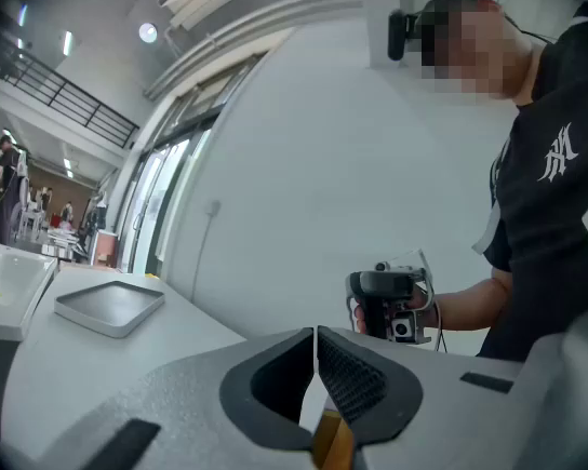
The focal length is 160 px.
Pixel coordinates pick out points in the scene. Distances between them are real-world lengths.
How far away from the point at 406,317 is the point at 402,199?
1.725 feet

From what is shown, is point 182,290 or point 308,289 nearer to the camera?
point 308,289

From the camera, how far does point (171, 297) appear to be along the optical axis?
0.632m

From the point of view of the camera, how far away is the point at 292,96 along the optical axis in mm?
940

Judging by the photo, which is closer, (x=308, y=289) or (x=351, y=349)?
(x=351, y=349)

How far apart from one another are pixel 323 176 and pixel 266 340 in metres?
0.713

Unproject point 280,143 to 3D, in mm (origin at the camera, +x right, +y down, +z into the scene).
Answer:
(-80, -509, 847)

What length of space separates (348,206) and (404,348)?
61.5cm

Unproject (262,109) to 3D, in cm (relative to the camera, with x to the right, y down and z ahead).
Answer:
(-23.7, -88.8, 100.9)

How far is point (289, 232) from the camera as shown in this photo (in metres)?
0.696

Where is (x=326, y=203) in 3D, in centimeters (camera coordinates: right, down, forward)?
(13.6, -13.2, 66.5)

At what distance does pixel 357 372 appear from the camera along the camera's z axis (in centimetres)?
5.8

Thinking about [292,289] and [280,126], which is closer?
[292,289]

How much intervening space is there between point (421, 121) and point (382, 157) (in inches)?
13.25

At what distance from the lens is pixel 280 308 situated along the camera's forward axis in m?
0.627

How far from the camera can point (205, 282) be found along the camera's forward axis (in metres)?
0.807

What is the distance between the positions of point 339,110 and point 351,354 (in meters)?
1.049

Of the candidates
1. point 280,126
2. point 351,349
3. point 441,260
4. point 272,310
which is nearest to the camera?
point 351,349

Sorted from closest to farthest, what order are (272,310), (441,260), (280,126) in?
(441,260) → (272,310) → (280,126)

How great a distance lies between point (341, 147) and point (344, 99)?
38.6 cm

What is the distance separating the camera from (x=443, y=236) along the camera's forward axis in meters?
0.466

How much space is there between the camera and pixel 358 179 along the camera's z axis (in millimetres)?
638

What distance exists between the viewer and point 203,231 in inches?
35.41
